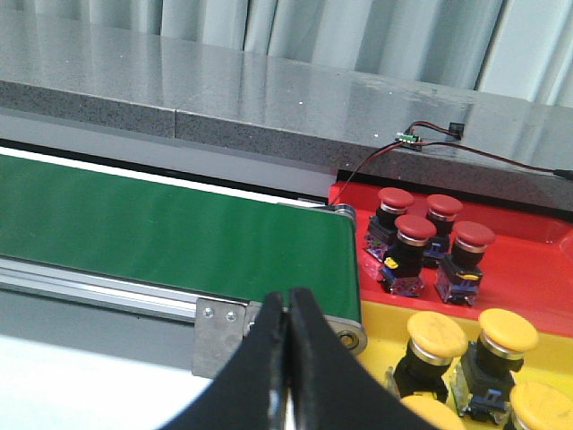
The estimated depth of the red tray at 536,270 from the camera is 522 millimetres.
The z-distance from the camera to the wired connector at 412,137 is 561 millimetres.
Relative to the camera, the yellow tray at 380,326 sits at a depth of 377 millimetres.
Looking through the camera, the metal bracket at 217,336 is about 302 millimetres away.
